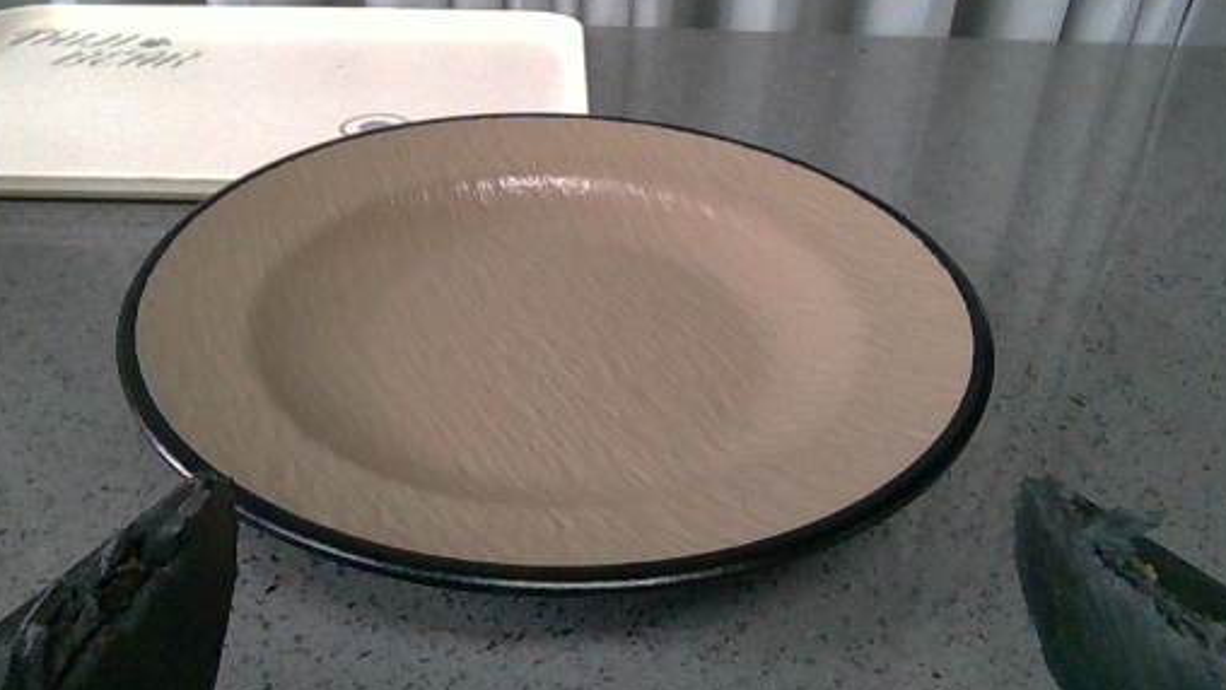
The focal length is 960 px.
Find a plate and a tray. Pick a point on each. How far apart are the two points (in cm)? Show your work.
Plate: at (551, 336), depth ~ 29.3 cm
Tray: at (215, 97), depth ~ 52.0 cm
Difference in the image plane ~ 21.2 cm
Depth difference = 52.0 - 29.3 = 22.7 cm
Distance = sqrt(difference in the image plane**2 + depth difference**2) = sqrt(21.2**2 + 22.7**2) = 31.1 cm
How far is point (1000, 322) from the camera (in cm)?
33.6
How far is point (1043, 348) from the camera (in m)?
0.322
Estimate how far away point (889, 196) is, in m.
0.428
